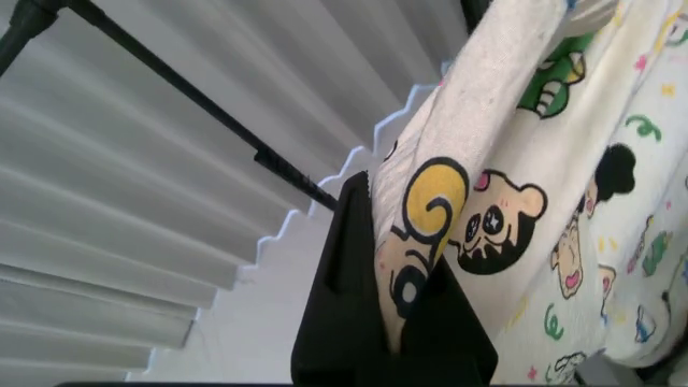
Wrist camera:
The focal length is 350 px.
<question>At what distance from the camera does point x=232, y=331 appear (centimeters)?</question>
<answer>158.8 cm</answer>
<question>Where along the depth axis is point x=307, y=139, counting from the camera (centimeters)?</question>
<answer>150.2 cm</answer>
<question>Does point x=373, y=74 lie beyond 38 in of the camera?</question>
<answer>yes</answer>
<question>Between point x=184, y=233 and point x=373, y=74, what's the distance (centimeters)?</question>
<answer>103.1 cm</answer>
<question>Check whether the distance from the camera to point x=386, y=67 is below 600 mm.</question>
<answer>no</answer>
